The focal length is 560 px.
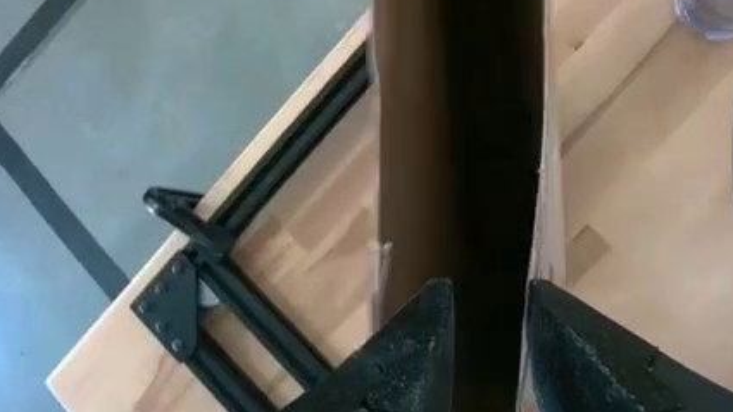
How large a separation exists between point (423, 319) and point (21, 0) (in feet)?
6.140

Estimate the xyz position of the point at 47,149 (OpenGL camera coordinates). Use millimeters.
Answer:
(-822, 148, -1566)

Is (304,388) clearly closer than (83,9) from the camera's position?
Yes

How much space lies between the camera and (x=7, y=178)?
5.269 ft

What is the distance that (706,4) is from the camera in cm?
34.7

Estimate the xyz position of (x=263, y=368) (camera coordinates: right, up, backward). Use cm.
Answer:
(-7.9, -12.7, -45.1)

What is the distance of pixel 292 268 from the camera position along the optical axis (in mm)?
442

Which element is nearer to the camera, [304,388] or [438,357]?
[438,357]

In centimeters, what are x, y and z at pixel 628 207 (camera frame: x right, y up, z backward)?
(18.3, -0.1, -36.9)

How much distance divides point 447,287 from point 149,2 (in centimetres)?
159.1

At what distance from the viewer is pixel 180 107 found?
1444 mm

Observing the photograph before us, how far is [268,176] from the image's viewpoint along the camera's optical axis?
44.1 centimetres

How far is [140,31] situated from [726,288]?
148.8 centimetres

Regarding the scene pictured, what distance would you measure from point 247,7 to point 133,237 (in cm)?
63.4

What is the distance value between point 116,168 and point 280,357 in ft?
4.028

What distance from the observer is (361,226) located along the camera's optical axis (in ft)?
1.400

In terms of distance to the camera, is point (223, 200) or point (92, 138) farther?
point (92, 138)

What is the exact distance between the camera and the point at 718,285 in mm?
349

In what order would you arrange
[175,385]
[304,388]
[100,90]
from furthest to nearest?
1. [100,90]
2. [175,385]
3. [304,388]

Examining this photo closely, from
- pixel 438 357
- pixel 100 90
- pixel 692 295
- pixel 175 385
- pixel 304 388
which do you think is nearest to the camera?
pixel 438 357

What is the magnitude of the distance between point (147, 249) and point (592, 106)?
1.297 m

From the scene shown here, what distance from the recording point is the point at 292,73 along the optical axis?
1.356 metres

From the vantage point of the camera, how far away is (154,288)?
455 millimetres
